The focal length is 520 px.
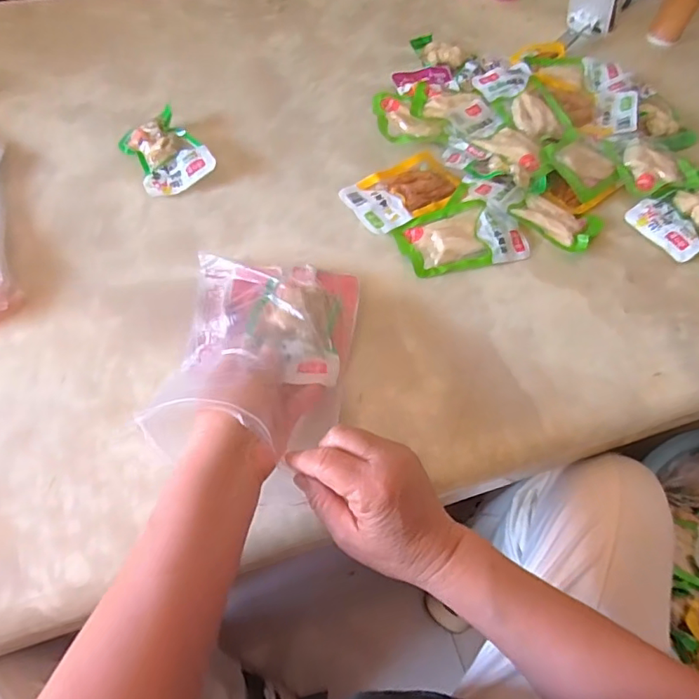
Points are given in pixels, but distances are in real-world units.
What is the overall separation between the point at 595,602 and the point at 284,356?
1.088 feet

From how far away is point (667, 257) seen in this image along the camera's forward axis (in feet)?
1.819

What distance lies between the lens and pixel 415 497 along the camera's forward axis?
336mm

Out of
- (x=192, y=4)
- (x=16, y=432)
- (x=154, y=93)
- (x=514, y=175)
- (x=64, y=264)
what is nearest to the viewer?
(x=16, y=432)

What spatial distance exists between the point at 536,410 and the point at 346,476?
0.212 meters

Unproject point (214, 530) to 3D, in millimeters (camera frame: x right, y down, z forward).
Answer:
(-82, 110, 313)

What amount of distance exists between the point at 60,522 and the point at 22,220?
32.2 cm

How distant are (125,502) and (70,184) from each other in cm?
36.5

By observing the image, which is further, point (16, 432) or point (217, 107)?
point (217, 107)

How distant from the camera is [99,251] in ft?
1.705

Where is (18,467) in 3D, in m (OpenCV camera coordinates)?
(-0.258, 0.092, 0.403)

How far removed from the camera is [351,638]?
1289 mm

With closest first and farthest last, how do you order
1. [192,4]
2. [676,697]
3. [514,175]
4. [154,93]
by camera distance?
[676,697]
[514,175]
[154,93]
[192,4]

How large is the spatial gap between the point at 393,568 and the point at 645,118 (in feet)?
2.113

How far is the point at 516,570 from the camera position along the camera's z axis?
1.103 ft

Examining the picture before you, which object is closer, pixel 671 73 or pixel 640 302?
pixel 640 302

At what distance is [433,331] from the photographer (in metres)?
0.489

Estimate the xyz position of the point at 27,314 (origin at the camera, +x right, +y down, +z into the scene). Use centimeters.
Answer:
(-29.3, -3.2, 47.0)

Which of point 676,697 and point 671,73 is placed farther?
point 671,73

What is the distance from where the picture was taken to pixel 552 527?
48.6 cm

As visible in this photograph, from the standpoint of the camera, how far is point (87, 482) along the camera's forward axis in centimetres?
40.0

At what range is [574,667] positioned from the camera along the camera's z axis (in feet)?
0.992

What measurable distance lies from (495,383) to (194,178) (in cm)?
38.9
